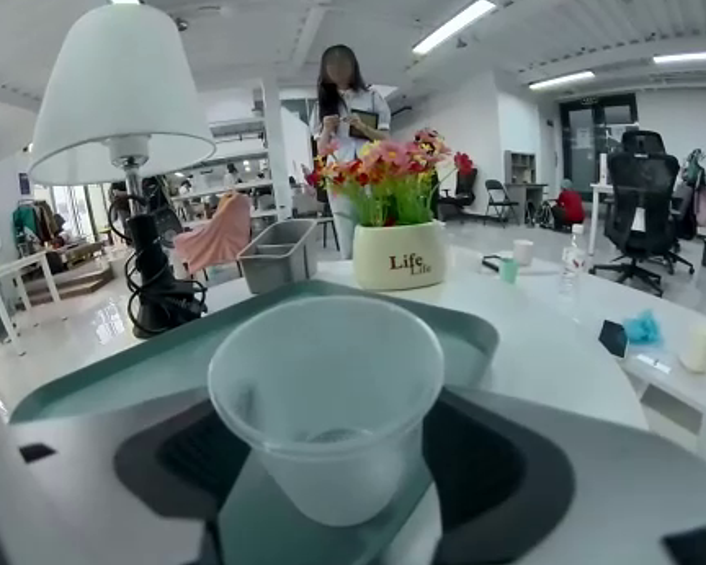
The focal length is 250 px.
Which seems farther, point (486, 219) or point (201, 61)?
point (486, 219)

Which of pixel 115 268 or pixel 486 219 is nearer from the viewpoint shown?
pixel 115 268

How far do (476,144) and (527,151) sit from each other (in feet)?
3.634

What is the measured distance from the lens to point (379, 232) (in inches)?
10.92

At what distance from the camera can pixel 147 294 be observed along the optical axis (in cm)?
21.0

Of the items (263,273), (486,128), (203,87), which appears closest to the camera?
(263,273)

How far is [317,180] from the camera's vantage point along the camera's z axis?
11.67 inches

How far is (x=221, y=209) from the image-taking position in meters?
1.899

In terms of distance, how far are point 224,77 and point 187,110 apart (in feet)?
14.132

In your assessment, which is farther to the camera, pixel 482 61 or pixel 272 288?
pixel 482 61

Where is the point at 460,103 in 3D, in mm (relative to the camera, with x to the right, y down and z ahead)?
(2255, -3587, 4123)

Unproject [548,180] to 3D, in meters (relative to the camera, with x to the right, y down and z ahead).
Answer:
(4.426, -2.193, 4.515)

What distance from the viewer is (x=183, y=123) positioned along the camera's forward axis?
0.165 meters

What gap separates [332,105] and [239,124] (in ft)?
7.695

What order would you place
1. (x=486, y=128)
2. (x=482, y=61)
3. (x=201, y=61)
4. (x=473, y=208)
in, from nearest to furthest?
1. (x=201, y=61)
2. (x=482, y=61)
3. (x=486, y=128)
4. (x=473, y=208)

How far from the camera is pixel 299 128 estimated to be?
559.3 cm

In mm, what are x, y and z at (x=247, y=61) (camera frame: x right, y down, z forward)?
(-1528, -3321, 2667)

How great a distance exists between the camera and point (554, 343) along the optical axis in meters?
0.175

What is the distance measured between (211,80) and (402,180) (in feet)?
14.438

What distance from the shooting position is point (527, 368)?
15.7 centimetres

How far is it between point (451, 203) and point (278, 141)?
11.592 feet

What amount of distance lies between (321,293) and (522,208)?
16.205 ft

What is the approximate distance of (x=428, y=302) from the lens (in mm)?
264
